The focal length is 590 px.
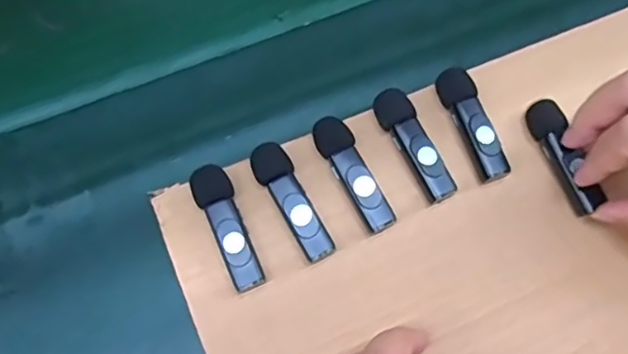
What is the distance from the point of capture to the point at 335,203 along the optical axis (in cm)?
30.4

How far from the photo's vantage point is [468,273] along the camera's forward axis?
29.5 cm

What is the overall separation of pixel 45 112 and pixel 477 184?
239mm

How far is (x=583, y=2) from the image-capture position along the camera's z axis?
14.25 inches

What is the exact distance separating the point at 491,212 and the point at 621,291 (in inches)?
2.88

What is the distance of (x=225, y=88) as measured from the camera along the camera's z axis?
33.7 centimetres

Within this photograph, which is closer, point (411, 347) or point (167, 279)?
point (411, 347)

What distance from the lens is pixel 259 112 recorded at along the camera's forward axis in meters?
0.33

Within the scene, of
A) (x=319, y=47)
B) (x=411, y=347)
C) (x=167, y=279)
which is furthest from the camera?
(x=319, y=47)

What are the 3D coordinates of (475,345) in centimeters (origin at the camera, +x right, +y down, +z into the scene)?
(7.8, 8.1, 28.3)

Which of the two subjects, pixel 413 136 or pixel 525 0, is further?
pixel 525 0

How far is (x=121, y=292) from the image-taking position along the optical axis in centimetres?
28.8

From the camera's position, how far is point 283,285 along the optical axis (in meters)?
0.29

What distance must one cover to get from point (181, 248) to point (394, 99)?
0.446 feet

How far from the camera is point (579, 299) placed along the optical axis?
291mm

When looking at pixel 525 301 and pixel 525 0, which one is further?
pixel 525 0

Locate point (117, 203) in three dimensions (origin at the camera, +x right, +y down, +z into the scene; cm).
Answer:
(-10.1, 1.4, 30.3)

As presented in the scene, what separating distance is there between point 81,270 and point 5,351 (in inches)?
1.92

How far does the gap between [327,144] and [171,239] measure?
0.09 metres

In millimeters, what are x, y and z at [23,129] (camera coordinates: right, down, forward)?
(-158, -26, 319)

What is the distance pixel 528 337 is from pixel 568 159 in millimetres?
93

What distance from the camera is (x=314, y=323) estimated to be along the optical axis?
11.10 inches

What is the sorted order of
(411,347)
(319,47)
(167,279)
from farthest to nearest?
(319,47), (167,279), (411,347)
